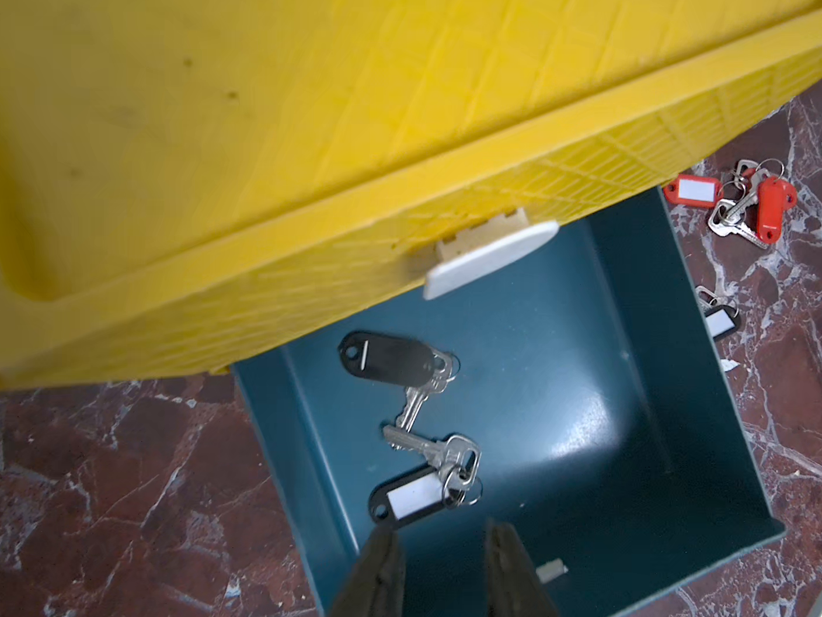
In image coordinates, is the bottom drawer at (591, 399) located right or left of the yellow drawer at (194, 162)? right
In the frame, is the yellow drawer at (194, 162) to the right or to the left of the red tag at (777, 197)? left
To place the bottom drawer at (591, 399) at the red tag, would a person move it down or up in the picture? up
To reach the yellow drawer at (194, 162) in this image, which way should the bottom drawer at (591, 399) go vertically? up
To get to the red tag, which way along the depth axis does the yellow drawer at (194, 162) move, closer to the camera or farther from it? farther
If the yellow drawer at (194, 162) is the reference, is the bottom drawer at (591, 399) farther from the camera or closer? farther
